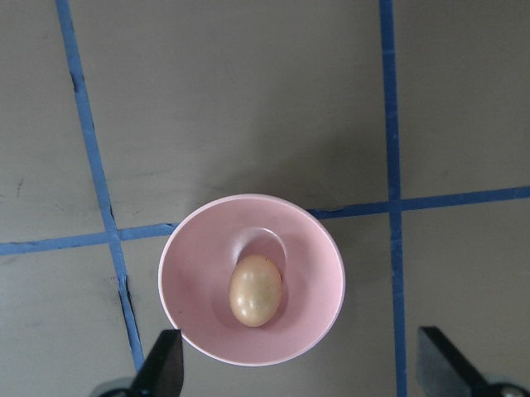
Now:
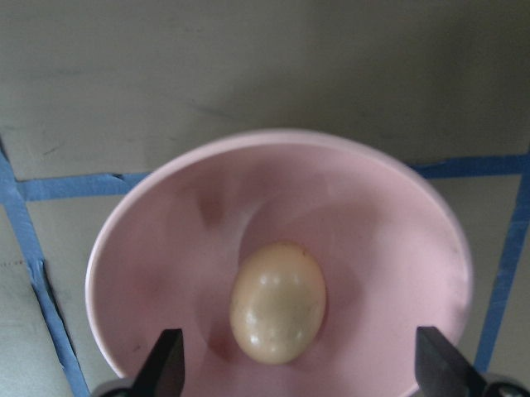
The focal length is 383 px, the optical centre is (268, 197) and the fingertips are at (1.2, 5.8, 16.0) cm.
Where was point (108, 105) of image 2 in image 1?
[165, 188]
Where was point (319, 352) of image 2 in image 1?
[283, 323]
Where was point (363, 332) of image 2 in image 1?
[306, 308]
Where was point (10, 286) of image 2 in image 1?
[106, 293]
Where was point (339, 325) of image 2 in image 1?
[294, 305]
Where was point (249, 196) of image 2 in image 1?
[238, 231]
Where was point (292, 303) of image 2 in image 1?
[261, 288]
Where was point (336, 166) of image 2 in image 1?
[281, 213]
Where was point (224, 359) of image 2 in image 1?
[226, 326]
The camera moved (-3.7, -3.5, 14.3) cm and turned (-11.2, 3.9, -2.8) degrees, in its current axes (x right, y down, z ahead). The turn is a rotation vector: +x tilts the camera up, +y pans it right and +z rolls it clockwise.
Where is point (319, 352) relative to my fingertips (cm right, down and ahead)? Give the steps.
Same point in image 1: (283, 323)
Lens distortion: small
With the camera's turn undone = (283, 323) rotated by (11.2, -3.9, 2.8) degrees = (253, 244)
Shift in y = 244 − 352 = -108 px
Pixels from centre = 244 − 197 = 47 px
Depth = (focal length × move down − pixels from centre × move ahead) ÷ shift = (383 × (-3.5) − 47 × 14.3) ÷ (-108) = (-1340.5 − 672.1) ÷ (-108) = -2012.6 ÷ (-108) = 18.6 cm
Right of the camera = (x − centre x) × depth ÷ focal length = (319 − 268) × 18.6 ÷ 383 = 2.5 cm
Down from the camera = (y − centre y) × depth ÷ focal length = (352 − 197) × 18.6 ÷ 383 = 7.5 cm
Offset = (right, down, depth) − fingertips = (2.5, 7.5, 18.6) − (1.2, 5.8, 16.0) = (1.3, 1.7, 2.6) cm
Between the fingers? no
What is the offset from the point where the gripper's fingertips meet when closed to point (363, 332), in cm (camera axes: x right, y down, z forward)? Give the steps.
Same point in image 1: (306, 308)
Lens distortion: small
With the camera's turn undone = (306, 308) rotated by (11.2, -3.9, 2.8) degrees = (275, 231)
Shift in y = 231 − 332 = -101 px
Pixels from centre = 231 − 197 = 34 px
Depth = (focal length × move down − pixels from centre × move ahead) ÷ shift = (383 × (-3.5) − 34 × 14.3) ÷ (-101) = (-1340.5 − 486.2) ÷ (-101) = -1826.7 ÷ (-101) = 18.1 cm
Right of the camera = (x − centre x) × depth ÷ focal length = (363 − 268) × 18.1 ÷ 383 = 4.5 cm
Down from the camera = (y − centre y) × depth ÷ focal length = (332 − 197) × 18.1 ÷ 383 = 6.4 cm
Offset = (right, down, depth) − fingertips = (4.5, 6.4, 18.1) − (1.2, 5.8, 16.0) = (3.3, 0.6, 2.1) cm
Between the fingers? no
